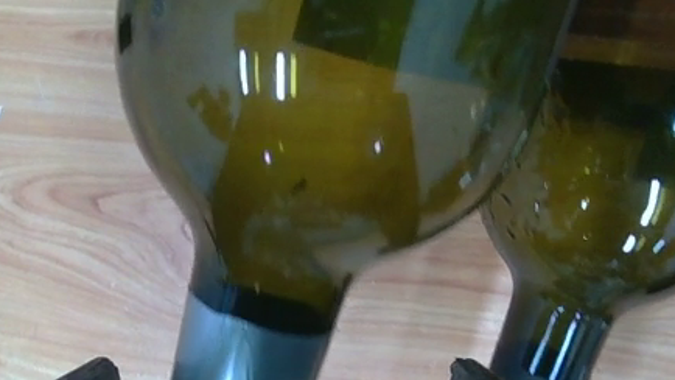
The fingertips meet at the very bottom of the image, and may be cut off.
Does the wine bottle seen at 341,42 sit on the left-hand side of the gripper in this picture?
No
How far is the labelled bottle seen at 624,206 laterally from where the fingertips are (centimetres)? A rough figure will do. Number only. Count right as positive.
8
Advance the TCP 2 centimeters along its approach direction: would it remain short of the labelled bottle seen at 624,206?
Yes
Robot self-check: advance 2 centimeters in gripper direction; still short of the wine bottle seen at 341,42?
No
